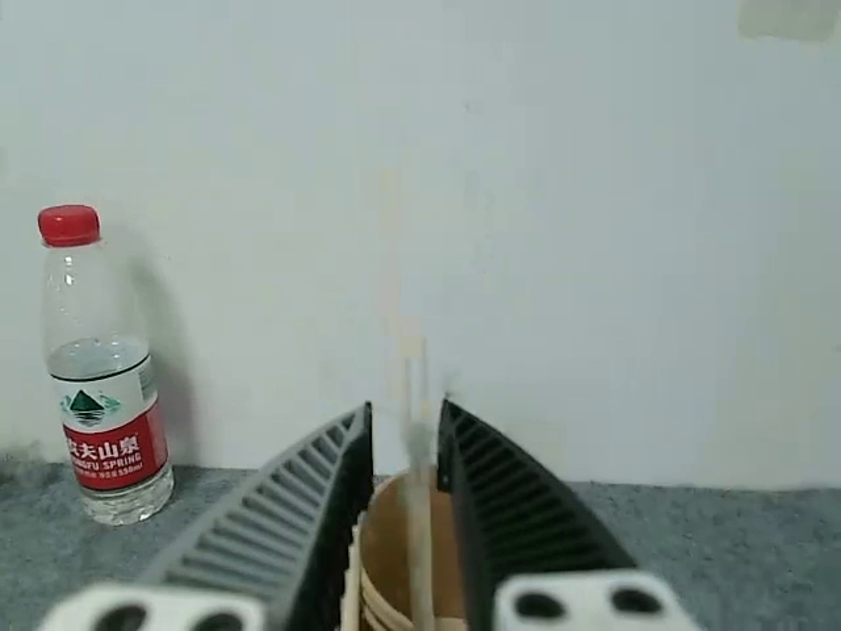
Input: real length of the bottle seen at 95,341, in cm? Answer in a sentence.
Output: The physical length of the bottle seen at 95,341 comes to roughly 21.5 centimetres.
